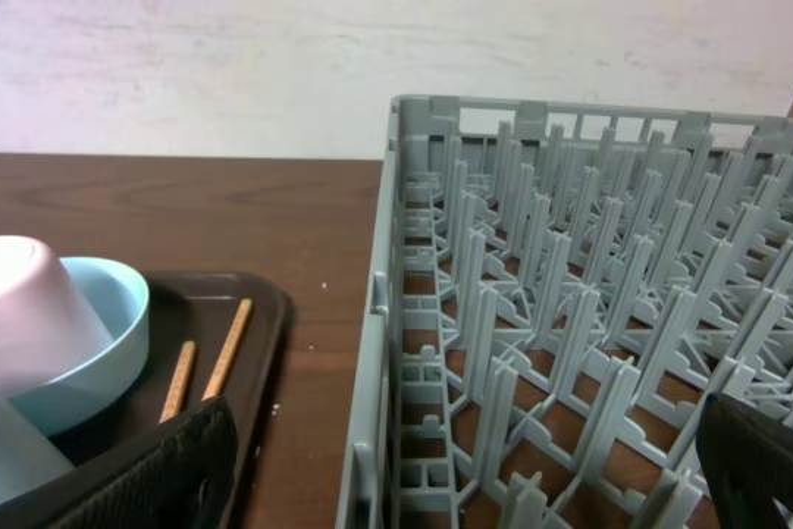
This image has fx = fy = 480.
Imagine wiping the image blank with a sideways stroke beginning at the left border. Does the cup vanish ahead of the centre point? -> yes
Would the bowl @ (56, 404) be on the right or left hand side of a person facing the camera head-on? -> right
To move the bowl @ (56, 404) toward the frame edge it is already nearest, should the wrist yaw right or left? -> right
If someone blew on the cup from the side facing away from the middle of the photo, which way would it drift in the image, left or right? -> right
